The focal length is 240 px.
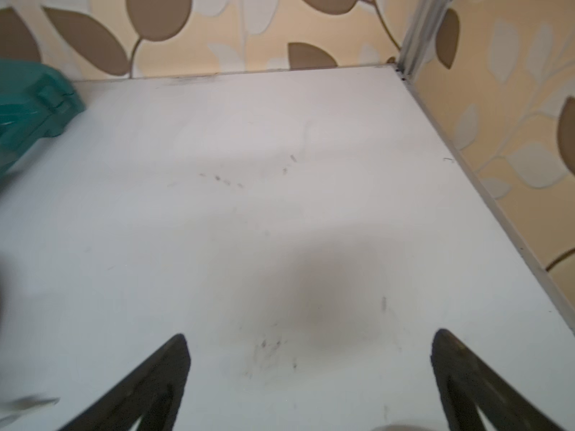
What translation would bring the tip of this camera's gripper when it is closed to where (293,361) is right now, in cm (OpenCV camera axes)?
(-0.2, 6.6, 11.0)

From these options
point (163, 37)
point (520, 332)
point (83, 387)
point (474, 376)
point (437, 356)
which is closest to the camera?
point (474, 376)

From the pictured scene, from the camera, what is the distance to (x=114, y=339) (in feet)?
0.714

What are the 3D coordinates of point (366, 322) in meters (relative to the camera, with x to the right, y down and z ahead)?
(0.074, 0.093, 0.222)

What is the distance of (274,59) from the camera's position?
45.9 centimetres

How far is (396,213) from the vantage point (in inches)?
11.58

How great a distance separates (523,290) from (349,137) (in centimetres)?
27.5

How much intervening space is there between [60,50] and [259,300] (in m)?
0.475

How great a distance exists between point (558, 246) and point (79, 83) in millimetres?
721

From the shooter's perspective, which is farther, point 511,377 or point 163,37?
point 163,37

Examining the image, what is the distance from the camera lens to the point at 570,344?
21.4 cm

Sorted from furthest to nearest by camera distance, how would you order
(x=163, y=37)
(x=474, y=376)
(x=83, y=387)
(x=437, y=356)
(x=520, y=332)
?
(x=163, y=37) > (x=520, y=332) > (x=83, y=387) > (x=437, y=356) > (x=474, y=376)

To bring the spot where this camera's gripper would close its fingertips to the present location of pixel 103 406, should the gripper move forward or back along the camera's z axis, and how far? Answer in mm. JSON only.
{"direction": "back", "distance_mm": 28}

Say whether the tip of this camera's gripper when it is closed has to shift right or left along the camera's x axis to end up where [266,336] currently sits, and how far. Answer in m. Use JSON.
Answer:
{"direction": "left", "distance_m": 0.025}

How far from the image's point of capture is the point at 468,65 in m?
0.323

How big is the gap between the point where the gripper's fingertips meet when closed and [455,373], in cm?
5.3

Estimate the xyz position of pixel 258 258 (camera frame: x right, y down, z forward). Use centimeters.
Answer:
(-3.0, 4.2, 26.1)

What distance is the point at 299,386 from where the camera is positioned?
197 mm

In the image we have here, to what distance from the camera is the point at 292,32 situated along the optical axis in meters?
0.433

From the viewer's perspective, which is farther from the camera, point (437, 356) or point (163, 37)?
point (163, 37)

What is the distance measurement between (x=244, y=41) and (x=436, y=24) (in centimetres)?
31.9

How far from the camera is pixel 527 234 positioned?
281 millimetres

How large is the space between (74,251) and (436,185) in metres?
0.432

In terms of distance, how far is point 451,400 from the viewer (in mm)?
82

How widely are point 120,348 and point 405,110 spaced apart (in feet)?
1.572

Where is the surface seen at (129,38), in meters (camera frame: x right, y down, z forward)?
(-0.246, -0.259, 0.394)

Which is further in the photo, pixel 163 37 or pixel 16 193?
pixel 163 37
